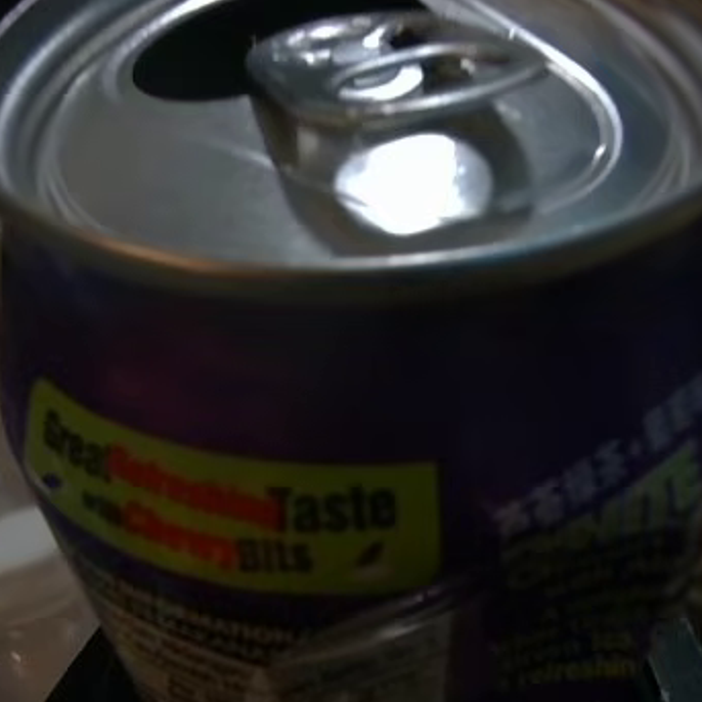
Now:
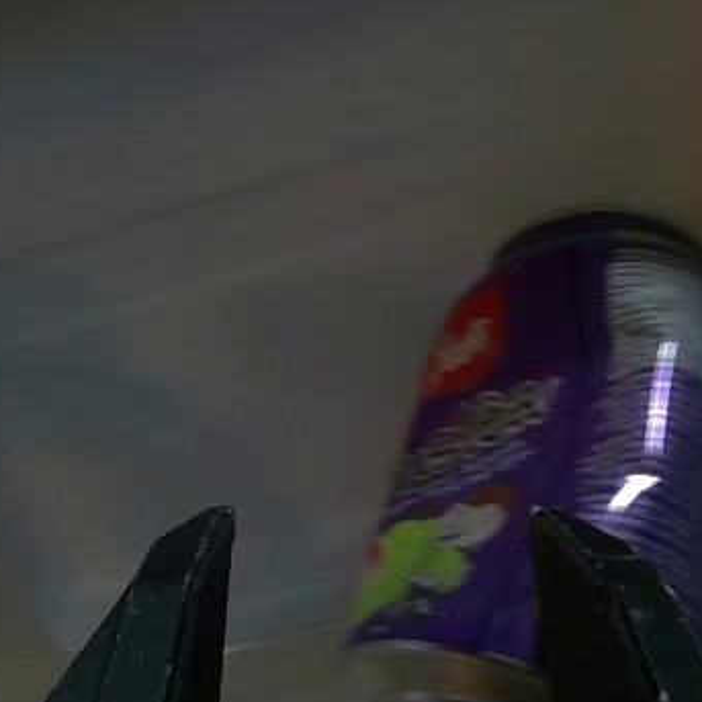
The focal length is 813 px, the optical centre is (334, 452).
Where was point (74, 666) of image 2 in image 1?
on the gripper
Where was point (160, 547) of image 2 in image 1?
on the gripper
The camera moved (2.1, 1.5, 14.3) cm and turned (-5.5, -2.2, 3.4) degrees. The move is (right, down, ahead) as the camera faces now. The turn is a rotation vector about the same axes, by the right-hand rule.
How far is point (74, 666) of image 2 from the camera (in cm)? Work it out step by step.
In image 1: it moves with the camera, so can't triangulate
Depth by eye ~ 7.6 cm
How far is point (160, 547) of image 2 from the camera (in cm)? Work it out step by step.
In image 1: it moves with the camera, so can't triangulate
Depth by eye ~ 8.9 cm
